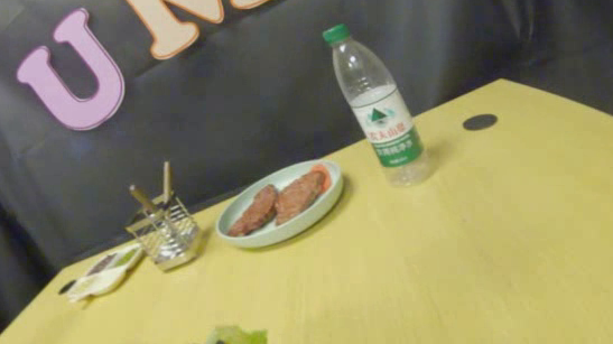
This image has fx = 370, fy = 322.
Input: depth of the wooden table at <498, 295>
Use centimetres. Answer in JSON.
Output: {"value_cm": 24.3}
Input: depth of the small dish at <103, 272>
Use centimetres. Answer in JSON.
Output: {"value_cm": 62.4}
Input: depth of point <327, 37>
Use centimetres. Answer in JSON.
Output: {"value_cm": 41.9}
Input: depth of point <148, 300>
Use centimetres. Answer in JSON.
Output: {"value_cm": 47.5}
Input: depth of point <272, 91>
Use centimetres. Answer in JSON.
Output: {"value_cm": 82.7}
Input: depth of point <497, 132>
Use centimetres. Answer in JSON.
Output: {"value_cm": 49.4}
